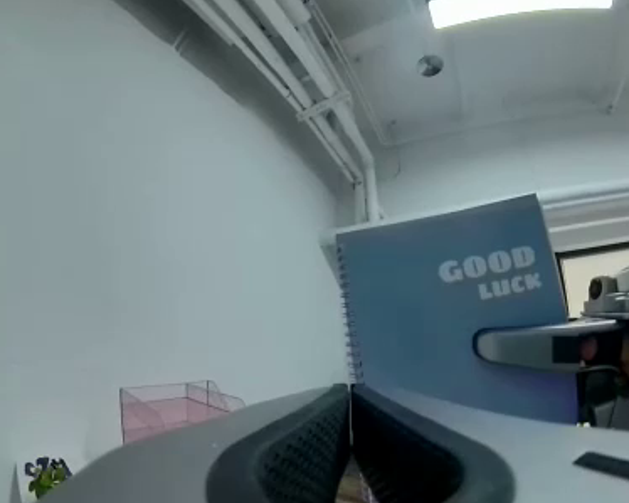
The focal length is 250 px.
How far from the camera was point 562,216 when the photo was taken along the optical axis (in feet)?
4.640

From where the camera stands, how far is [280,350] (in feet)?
4.875

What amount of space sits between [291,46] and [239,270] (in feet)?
3.991

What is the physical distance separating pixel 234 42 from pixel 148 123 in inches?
22.92

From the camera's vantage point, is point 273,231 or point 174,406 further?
point 273,231

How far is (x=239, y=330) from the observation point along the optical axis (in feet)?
4.121

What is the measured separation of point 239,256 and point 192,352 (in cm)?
52.9

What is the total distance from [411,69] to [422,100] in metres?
0.306

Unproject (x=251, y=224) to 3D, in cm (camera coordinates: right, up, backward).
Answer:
(-35.4, 15.1, -141.6)

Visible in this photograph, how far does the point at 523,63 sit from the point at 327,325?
8.638 feet

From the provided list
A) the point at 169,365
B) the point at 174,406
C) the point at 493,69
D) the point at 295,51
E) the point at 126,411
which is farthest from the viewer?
the point at 493,69

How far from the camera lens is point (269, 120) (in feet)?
5.358

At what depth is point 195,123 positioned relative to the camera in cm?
114.2

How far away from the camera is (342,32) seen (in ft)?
4.748

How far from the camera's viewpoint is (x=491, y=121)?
1867mm

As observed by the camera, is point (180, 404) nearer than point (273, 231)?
Yes

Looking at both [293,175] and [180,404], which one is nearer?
[180,404]

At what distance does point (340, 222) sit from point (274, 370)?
1381mm

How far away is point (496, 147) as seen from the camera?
5.866 feet

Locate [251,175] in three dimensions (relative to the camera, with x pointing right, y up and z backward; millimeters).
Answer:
(-369, 440, -1447)

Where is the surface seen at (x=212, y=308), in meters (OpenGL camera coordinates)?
(-0.477, -0.263, -1.141)

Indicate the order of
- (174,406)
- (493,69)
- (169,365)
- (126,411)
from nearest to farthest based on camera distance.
(126,411), (174,406), (169,365), (493,69)

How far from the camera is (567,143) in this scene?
145.4cm
